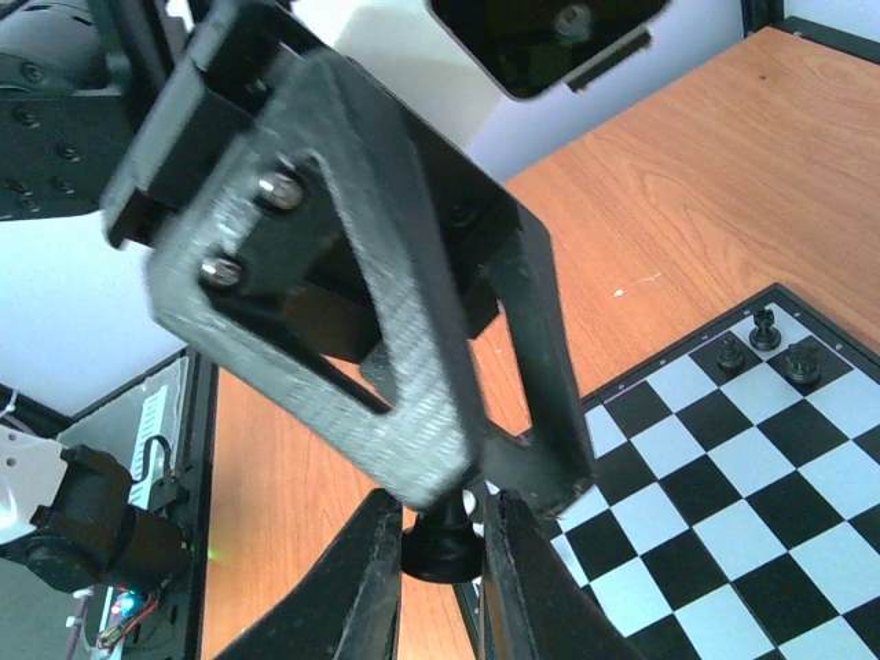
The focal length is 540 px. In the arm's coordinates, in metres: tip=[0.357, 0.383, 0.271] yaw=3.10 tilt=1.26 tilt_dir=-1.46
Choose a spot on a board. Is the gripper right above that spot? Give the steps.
Board: at (722, 539)
Spot straight below the gripper: (447, 510)
Gap right in the image ≈ 0.048 m
Gap up in the image ≈ 0.069 m (measured parallel to the ground, though from here the point appears below the landing spot)
Image right, in the arm's axes = (cos(yaw), sin(yaw)) = (cos(3.10), sin(3.10)) = (-0.999, 0.042)
Image up, in the arm's axes = (-sin(yaw), cos(yaw)) = (-0.042, -0.999)
Move = gap right · image right + gap up · image up = 0.048 · (-0.999, 0.042) + 0.069 · (-0.042, -0.999) = (-0.051, -0.067) m
New position = tip + move = (0.357, 0.383) + (-0.051, -0.067) = (0.306, 0.316) m
Distance to move = √((-0.051)² + (-0.067)²) = 0.084 m
Lined up (within 0.02 m)? 0.084 ≥ 0.02, so no
